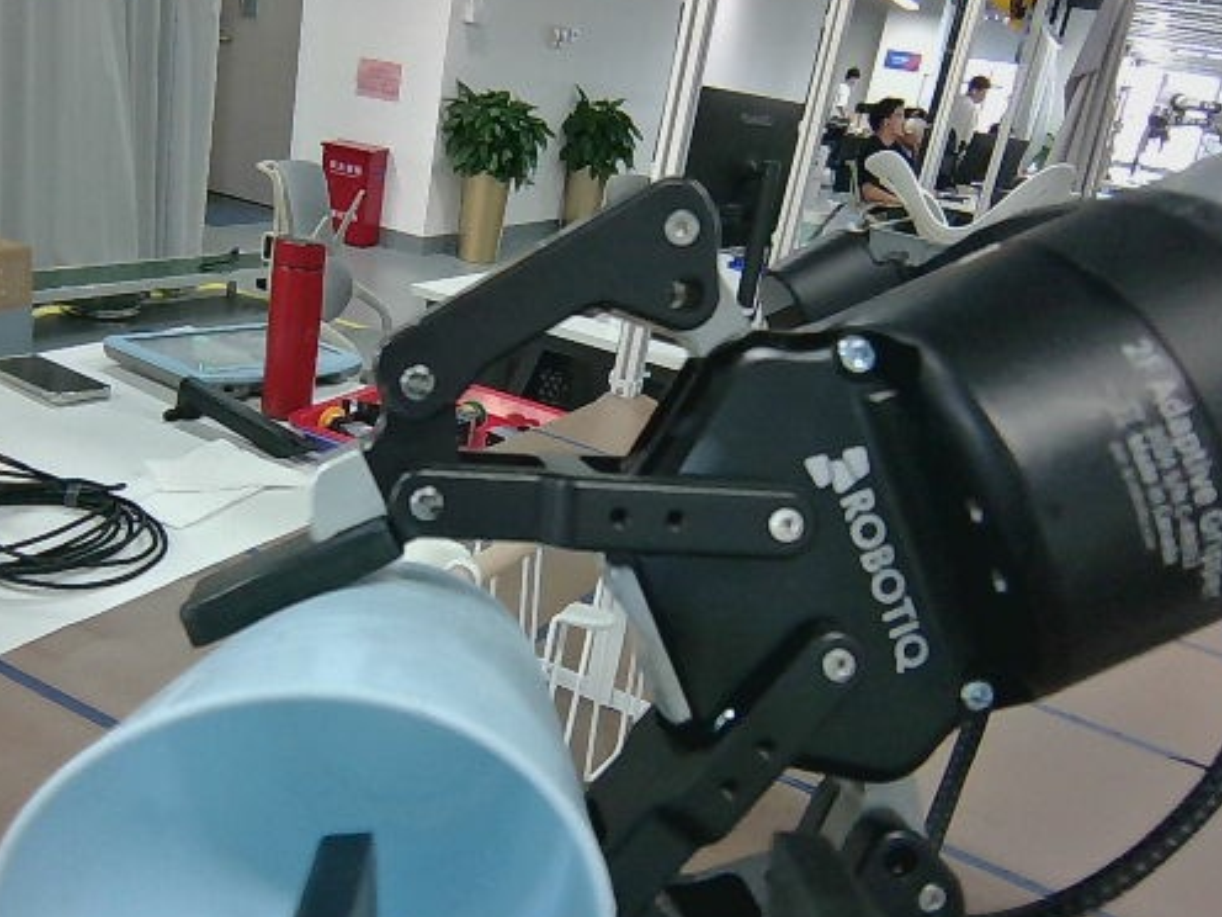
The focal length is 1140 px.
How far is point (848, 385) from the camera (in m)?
0.184
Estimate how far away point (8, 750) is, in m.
0.634
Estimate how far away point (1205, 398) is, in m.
0.167
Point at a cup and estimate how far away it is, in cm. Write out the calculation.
Position in the image: (405, 649)
Opposite edges: (18, 815), (585, 815)
Size in the image = 585 - 18 = 567 px
Real size ≈ 7.3 cm
Distance from the camera = focal length × real size / size in the image = 1140 × 7.3 / 567 = 14.7 cm
